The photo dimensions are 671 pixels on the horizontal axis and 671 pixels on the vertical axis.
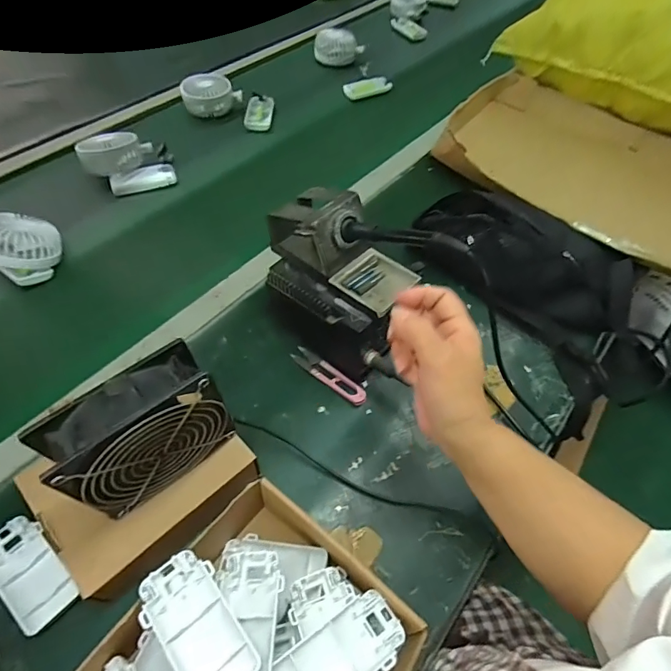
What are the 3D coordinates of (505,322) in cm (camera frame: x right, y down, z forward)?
(22.0, -1.5, 56.3)

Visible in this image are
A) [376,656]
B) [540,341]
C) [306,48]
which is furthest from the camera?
[306,48]

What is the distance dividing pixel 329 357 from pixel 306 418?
0.077 meters

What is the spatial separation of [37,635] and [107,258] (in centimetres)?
44.9

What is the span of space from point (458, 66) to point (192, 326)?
2.370 ft

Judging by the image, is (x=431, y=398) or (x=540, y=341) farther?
(x=540, y=341)

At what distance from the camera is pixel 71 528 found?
0.358 m

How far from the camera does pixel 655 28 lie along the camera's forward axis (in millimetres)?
688

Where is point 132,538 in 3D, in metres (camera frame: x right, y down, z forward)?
(-0.166, 0.166, 0.358)

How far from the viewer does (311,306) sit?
0.477m

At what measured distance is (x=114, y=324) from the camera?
62.0 centimetres

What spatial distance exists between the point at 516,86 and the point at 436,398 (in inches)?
29.60

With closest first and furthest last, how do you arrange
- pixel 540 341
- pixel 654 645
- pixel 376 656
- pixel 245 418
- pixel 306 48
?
1. pixel 654 645
2. pixel 376 656
3. pixel 245 418
4. pixel 540 341
5. pixel 306 48

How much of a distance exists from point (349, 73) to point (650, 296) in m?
1.079

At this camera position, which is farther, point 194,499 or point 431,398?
point 194,499

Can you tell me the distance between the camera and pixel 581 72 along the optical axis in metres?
0.788

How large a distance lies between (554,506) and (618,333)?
30.6 cm

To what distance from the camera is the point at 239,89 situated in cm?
81.5

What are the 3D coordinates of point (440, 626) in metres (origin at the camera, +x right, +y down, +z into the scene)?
(0.091, 0.251, 0.371)

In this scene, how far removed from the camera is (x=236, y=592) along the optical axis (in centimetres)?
32.6

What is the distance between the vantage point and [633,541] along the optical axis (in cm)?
31.7

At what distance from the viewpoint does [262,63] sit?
2.947ft
